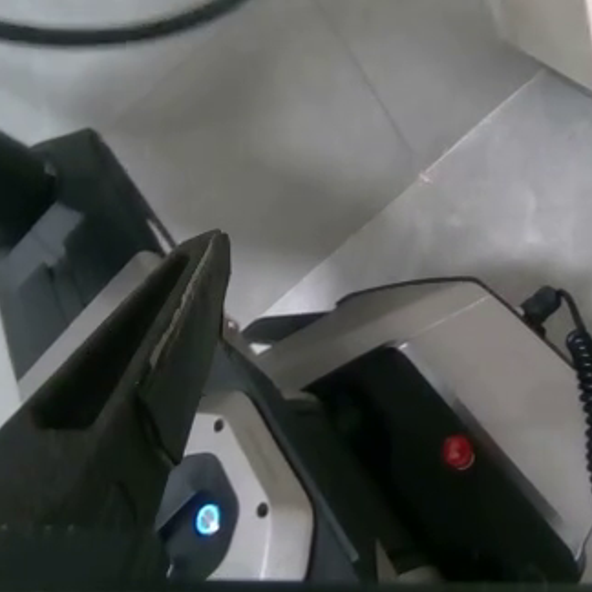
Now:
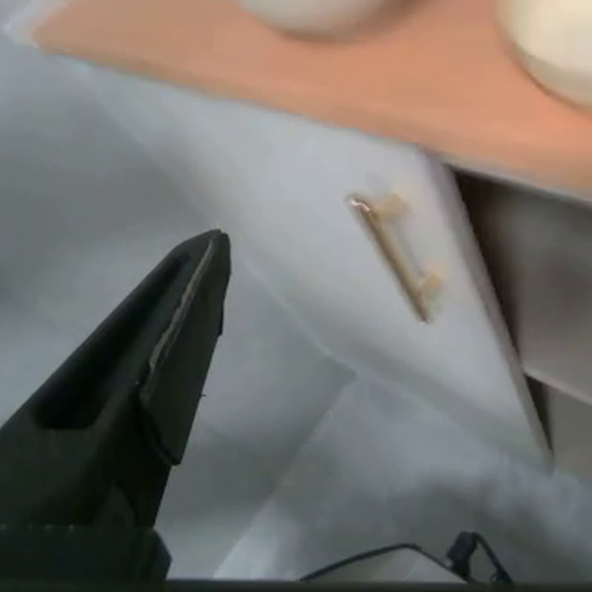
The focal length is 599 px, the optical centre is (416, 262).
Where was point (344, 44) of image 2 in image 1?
out of view
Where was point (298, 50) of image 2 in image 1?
out of view
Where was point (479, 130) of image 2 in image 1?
out of view
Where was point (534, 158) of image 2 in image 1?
out of view
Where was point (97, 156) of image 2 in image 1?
out of view
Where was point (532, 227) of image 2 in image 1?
out of view
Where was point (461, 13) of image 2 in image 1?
out of view
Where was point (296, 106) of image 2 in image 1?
out of view
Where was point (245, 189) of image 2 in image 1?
out of view
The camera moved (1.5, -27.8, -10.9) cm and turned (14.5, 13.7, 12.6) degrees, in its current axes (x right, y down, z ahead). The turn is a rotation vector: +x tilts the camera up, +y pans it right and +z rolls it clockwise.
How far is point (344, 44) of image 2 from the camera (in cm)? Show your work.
Match in image 1: out of view, so can't triangulate
Depth ≈ 35.7 cm
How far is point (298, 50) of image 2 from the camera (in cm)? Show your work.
Match in image 1: out of view, so can't triangulate
Depth ≈ 36.7 cm
